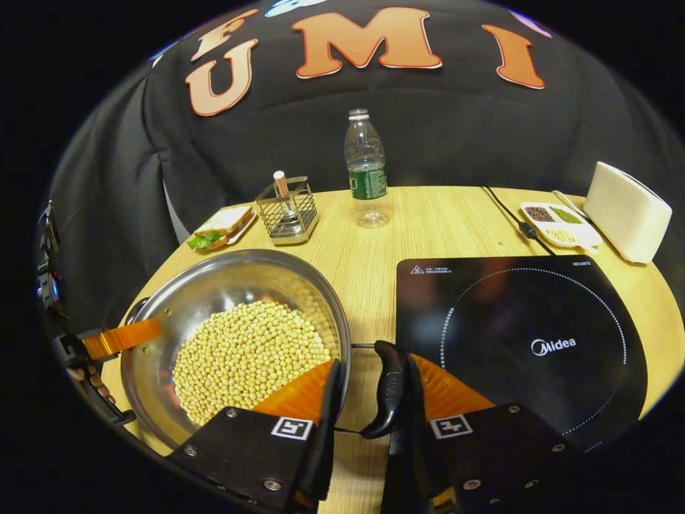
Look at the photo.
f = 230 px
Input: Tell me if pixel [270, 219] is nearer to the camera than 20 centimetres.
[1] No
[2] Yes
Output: 1
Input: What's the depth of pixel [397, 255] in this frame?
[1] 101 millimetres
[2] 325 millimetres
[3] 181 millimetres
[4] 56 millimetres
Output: 2
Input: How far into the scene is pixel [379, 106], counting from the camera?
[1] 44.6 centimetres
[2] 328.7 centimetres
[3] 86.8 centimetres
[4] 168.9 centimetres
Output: 1
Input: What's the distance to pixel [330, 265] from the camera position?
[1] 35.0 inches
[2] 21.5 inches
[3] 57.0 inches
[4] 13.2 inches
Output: 4
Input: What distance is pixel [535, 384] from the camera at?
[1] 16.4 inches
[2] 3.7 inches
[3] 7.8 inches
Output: 2
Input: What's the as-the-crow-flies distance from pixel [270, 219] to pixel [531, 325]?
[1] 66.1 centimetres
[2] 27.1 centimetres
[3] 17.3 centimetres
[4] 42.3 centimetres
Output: 4
